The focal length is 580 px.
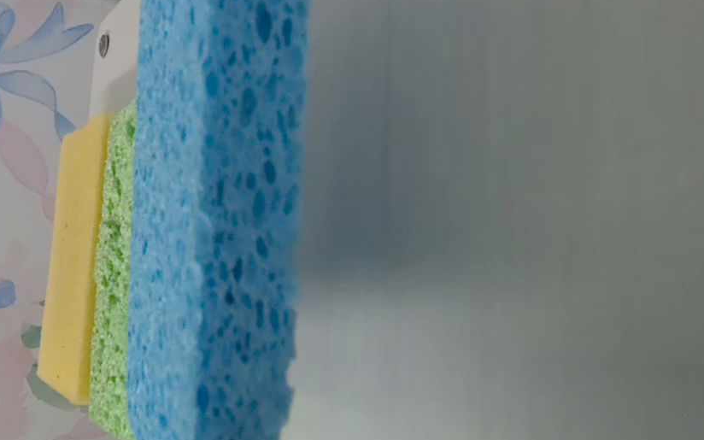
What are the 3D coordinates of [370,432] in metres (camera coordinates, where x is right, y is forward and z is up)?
(0.002, 0.128, -0.042)

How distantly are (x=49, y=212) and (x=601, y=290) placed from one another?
644mm

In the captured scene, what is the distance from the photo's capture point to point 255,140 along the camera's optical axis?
83 mm

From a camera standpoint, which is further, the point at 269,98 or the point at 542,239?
the point at 542,239

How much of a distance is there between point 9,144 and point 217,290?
2.043 ft

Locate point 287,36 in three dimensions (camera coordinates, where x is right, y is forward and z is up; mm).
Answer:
(-10, 86, 26)

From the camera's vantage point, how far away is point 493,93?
114 millimetres

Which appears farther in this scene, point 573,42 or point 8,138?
point 8,138

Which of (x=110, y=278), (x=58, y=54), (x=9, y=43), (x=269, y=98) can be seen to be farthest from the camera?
(x=58, y=54)

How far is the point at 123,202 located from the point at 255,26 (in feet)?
0.46

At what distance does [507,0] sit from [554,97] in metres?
0.02

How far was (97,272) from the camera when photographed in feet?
0.71

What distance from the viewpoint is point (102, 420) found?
0.654 ft

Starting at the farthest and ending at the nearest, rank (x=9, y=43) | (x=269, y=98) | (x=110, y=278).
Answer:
(x=9, y=43), (x=110, y=278), (x=269, y=98)

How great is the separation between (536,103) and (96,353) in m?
0.18

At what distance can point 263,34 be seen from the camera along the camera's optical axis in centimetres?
8.4

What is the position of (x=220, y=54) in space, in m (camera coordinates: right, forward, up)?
(-0.020, 0.081, 0.023)

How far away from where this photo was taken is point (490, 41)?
0.377 ft

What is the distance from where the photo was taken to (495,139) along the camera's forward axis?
11.3 cm

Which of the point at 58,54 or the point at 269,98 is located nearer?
the point at 269,98

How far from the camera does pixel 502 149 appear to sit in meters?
0.11

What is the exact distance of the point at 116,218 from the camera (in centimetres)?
20.7
